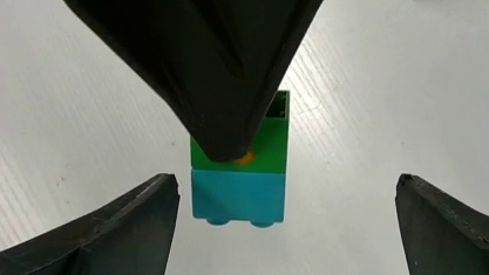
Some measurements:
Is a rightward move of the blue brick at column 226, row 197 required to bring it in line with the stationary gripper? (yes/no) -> yes
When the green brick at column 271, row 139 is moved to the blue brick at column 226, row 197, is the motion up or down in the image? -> down
